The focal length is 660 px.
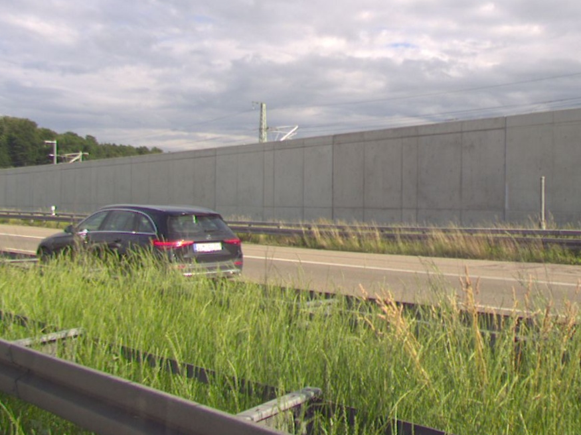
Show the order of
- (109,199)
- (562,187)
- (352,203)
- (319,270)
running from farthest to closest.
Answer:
(109,199) → (352,203) → (562,187) → (319,270)

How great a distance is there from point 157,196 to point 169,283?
40.3 meters

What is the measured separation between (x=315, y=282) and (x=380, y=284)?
4.36 m

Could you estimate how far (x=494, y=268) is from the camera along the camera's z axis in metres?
16.6

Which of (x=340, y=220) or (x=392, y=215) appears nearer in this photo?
(x=392, y=215)

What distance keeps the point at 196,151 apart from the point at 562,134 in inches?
963

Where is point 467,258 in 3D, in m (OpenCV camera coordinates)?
(5.61, 1.26, 20.51)

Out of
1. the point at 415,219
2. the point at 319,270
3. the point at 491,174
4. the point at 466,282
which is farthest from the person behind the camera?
the point at 415,219

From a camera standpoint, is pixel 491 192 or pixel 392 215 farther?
pixel 392 215

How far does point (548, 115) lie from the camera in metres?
25.0

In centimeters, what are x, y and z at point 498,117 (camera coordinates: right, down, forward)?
(868, -405, 2665)

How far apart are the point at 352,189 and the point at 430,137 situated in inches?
208

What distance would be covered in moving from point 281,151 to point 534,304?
89.7 ft

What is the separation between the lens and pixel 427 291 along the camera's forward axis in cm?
1162

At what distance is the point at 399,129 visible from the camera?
30.6 meters

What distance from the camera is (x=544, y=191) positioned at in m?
25.2

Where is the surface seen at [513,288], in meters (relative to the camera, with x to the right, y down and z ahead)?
(4.22, 1.30, 12.15)

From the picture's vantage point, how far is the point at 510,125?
26.2 metres

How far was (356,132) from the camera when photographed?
32744 mm

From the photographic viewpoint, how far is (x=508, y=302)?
10190 mm

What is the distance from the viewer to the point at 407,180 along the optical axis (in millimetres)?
30322

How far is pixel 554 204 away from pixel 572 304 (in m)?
16.1
